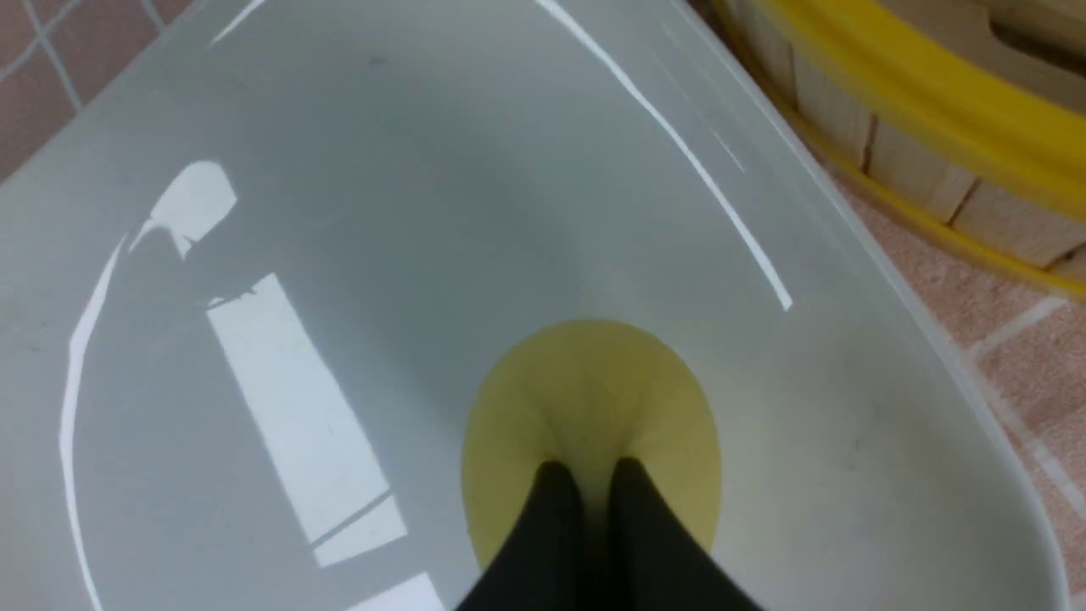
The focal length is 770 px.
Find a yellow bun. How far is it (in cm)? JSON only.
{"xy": [590, 400], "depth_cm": 12.0}
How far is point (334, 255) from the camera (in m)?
0.207
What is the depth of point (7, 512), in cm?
22.6
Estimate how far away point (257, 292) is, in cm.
21.4
